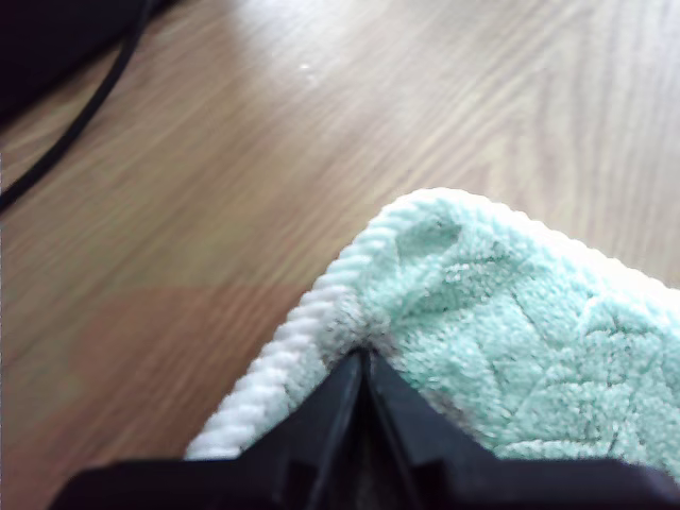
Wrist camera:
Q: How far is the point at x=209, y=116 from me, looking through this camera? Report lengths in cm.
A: approximately 18.1 centimeters
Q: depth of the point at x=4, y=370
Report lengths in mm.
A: approximately 139 millimeters
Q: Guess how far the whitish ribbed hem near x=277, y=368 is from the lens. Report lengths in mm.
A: approximately 119 millimeters
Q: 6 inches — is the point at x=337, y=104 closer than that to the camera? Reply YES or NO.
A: NO
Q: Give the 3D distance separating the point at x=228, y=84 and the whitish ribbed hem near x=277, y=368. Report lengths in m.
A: approximately 0.122 meters
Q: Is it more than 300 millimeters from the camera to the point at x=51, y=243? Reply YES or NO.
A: NO
